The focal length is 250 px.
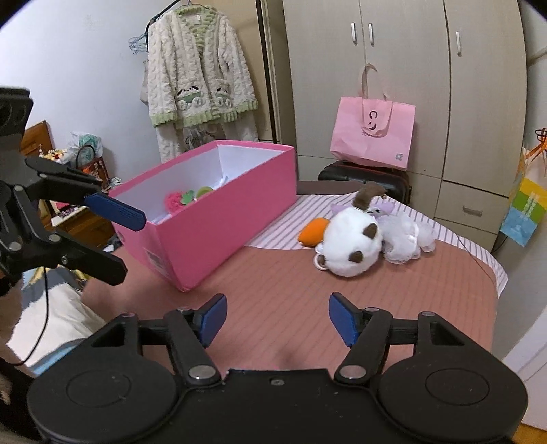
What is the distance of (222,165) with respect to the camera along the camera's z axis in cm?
55.7

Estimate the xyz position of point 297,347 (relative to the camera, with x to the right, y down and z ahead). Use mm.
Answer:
(21, 107, 243)

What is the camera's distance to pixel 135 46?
0.978 m

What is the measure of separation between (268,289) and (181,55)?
1153 millimetres

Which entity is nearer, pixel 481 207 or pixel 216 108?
pixel 481 207

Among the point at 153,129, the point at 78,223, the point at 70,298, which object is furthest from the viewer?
the point at 153,129

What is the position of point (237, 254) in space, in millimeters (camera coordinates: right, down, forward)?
(-59, 19, 374)

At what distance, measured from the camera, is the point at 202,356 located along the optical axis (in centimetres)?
6.4

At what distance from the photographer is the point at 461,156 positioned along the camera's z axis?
0.797m

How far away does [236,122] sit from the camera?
1.294 metres

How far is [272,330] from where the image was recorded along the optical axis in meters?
0.262

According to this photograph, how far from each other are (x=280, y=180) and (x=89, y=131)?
4.812ft

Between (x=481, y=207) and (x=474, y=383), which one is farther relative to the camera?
(x=481, y=207)

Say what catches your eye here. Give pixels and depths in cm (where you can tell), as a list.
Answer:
- fluffy robe [198, 78]: 96.7 cm
- white fluffy toy [350, 242]: 27.7 cm
- pink box [218, 232]: 33.0 cm
- pink tote bag [373, 136]: 85.8 cm
- orange carrot plush [312, 230]: 35.7 cm
- dark suitcase [362, 178]

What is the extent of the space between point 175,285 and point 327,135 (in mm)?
1007

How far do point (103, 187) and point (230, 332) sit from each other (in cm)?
131.1

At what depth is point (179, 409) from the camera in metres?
0.042

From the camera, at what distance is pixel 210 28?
0.896m
